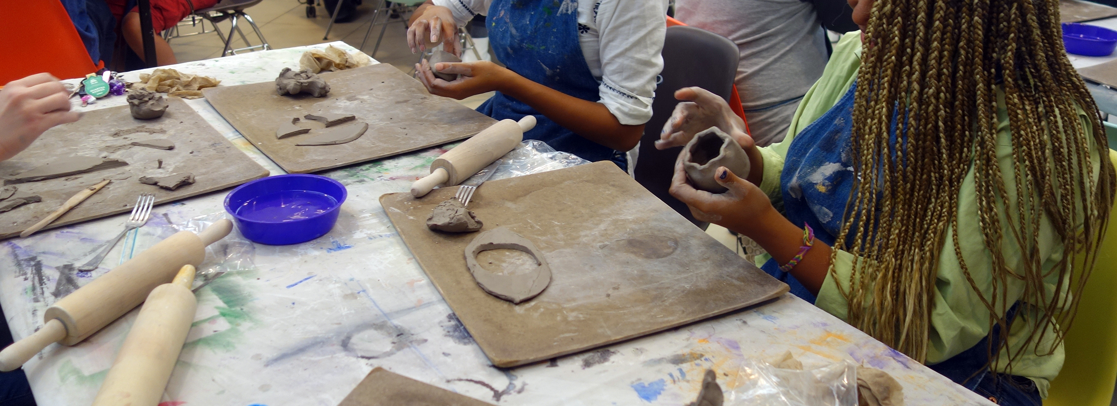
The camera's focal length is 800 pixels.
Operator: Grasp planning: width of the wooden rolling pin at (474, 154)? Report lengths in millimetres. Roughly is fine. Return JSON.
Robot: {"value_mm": 45}
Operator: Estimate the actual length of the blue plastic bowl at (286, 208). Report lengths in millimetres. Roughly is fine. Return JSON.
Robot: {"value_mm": 152}
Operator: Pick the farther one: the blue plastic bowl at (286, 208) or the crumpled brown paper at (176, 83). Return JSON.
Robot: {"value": "crumpled brown paper"}
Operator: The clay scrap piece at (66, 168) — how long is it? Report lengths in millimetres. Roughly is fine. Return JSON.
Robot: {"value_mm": 170}
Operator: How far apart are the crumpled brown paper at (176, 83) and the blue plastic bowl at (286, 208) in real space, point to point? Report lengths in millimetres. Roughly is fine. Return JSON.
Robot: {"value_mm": 563}
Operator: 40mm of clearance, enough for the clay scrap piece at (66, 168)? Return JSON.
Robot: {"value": true}
